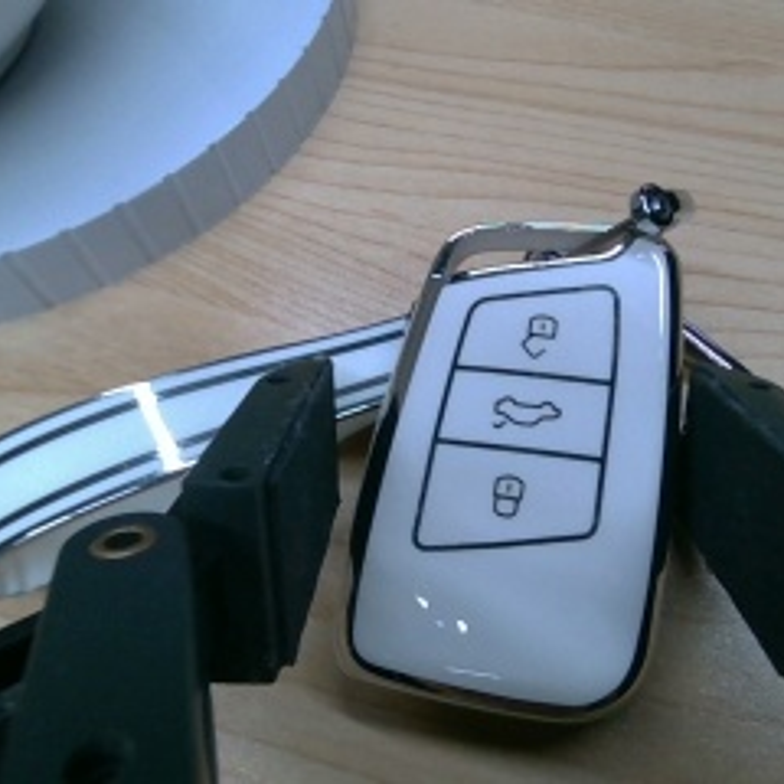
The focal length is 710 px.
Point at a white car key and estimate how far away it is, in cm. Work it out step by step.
Location: (511, 514)
Opposite edges: (493, 708), (540, 227)
Span in the image = √((540 − 493)² + (708 − 227)²) = 483 px
Real span ≈ 6.5 cm
Distance = focal length × real span ÷ span in the image = 710 × 6.5 ÷ 483 = 9.6 cm
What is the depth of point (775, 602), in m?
0.074
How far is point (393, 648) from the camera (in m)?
0.088
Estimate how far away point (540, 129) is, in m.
0.149
